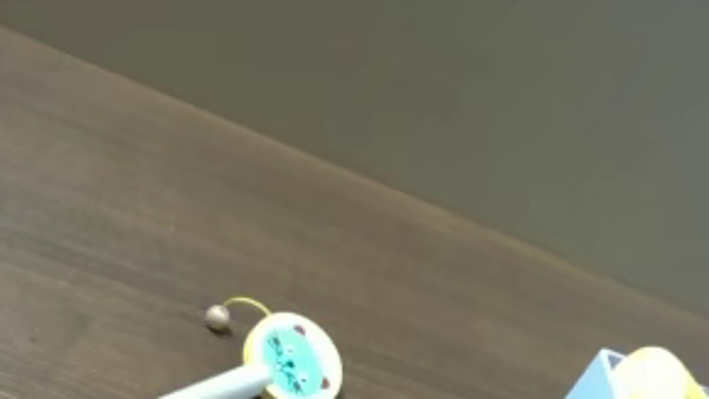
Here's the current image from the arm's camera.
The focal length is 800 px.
point (419,240) camera distance (m): 0.574
point (1,178) ↔ point (451,102) distance (m): 0.319
d(point (419,240), point (1,208)) (m): 0.284
point (1,208) camera distance (m): 0.404
